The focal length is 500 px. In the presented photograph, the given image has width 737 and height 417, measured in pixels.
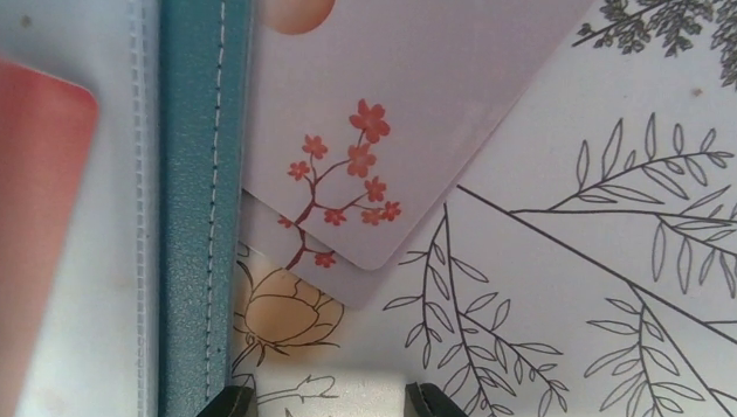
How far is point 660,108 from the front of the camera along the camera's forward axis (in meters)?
0.080

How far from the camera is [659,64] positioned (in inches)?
3.07

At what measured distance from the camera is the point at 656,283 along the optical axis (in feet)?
0.288

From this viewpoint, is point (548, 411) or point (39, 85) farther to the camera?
point (548, 411)

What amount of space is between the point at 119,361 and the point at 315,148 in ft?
0.175

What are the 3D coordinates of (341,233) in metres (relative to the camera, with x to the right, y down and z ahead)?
(-0.005, 0.004, 0.083)

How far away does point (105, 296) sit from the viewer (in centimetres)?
8.4

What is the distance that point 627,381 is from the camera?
9.3cm

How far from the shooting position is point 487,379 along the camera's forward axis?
93 millimetres

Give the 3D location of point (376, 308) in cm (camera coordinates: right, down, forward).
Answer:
(0.1, 1.8, 8.9)

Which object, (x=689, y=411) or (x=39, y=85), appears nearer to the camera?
(x=39, y=85)

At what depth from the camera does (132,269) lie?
0.083 metres

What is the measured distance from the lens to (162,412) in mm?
92

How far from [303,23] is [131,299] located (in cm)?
5.5

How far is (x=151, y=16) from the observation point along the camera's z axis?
7.2 cm

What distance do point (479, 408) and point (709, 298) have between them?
0.043 meters

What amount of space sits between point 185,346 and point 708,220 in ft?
0.299

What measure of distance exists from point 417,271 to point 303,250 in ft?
0.065

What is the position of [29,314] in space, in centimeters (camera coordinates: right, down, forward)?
(-6.2, 1.9, 8.5)
